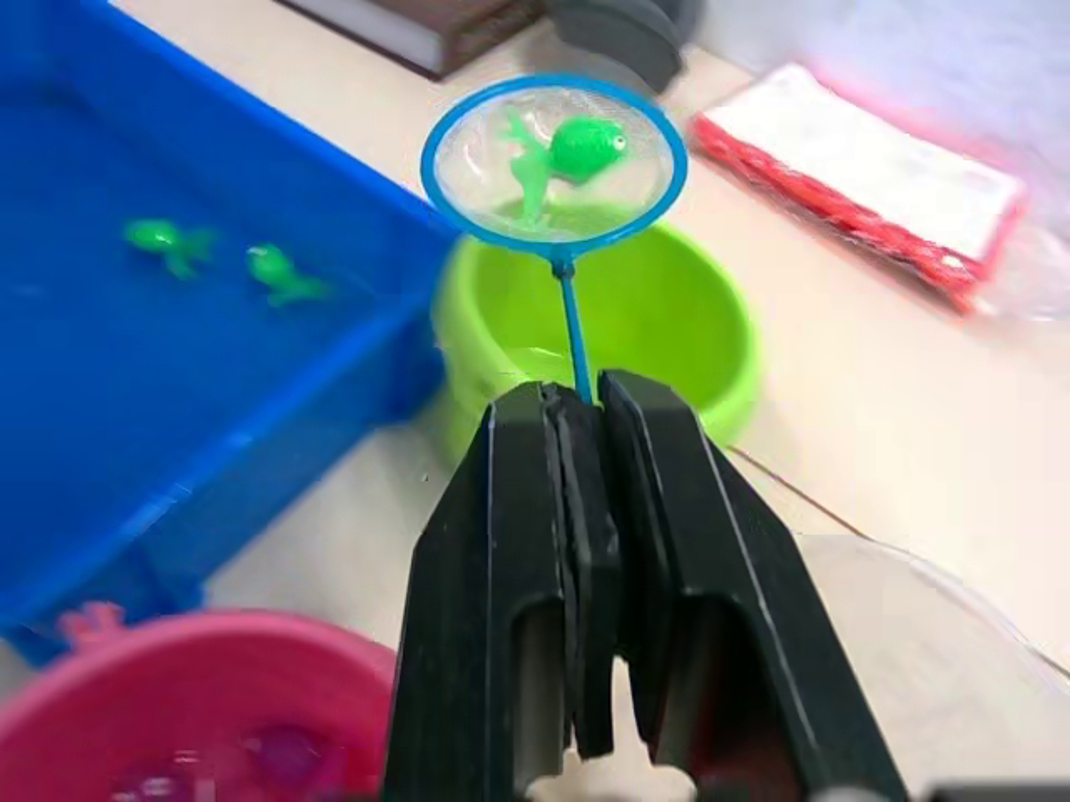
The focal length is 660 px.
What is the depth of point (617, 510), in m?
0.070
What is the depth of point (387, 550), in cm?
23.9
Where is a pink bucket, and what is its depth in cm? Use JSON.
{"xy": [154, 692], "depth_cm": 14.9}
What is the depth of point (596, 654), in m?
0.063
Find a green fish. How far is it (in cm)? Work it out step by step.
Pixel: (157, 238)
Opposite edges: (124, 238), (210, 258)
Apparent size = sqrt((210 - 124)^2 + (258 - 238)^2) = 88 px
Physical size ≈ 3.9 cm
Depth = focal length * physical size / apparent size = 660 * 3.9 / 88 = 29.2 cm
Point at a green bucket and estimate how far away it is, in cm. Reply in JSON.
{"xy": [662, 313], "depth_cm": 26.8}
